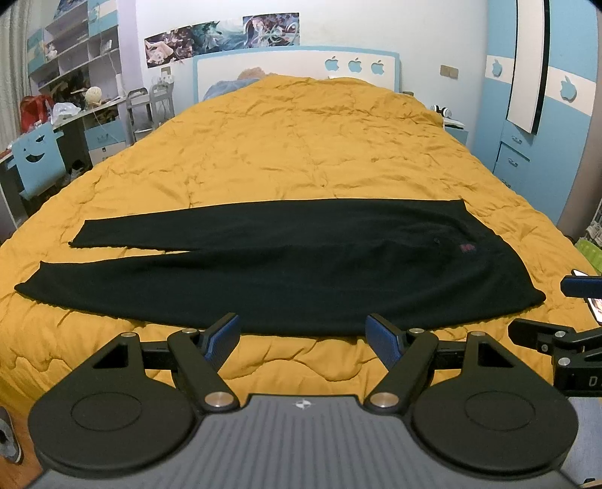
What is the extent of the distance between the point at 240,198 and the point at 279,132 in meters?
0.583

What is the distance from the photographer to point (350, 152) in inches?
33.84

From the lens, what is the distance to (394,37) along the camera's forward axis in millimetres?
1535

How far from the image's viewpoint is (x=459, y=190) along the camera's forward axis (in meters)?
0.651

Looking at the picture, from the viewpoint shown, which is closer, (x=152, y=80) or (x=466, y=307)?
(x=466, y=307)

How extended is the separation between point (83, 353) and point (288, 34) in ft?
7.025

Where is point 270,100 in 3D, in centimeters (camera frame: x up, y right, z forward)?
(81.6, -16.4, 136.6)

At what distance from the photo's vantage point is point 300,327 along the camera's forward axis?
0.973 feet

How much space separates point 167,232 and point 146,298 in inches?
7.93

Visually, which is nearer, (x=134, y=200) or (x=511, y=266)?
(x=511, y=266)

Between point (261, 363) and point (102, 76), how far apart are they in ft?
8.411

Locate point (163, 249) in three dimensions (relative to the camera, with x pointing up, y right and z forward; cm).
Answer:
(0.2, -24.0, 45.0)

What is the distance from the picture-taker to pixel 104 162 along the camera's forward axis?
0.739 meters

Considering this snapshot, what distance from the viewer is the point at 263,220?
1.756 ft

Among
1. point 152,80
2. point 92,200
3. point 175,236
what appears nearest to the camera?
point 175,236

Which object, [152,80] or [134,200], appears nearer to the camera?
[134,200]

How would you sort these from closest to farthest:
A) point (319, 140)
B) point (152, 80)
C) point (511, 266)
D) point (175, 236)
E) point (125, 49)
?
1. point (511, 266)
2. point (175, 236)
3. point (319, 140)
4. point (125, 49)
5. point (152, 80)

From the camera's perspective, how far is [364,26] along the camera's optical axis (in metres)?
1.503

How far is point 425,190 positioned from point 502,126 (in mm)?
1683

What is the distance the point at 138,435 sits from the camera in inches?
1.70

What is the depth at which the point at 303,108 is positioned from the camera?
4.409ft

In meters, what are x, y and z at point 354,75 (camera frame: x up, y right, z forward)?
(1.263, 0.388, 1.704)

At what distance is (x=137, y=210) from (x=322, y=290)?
49.7 cm
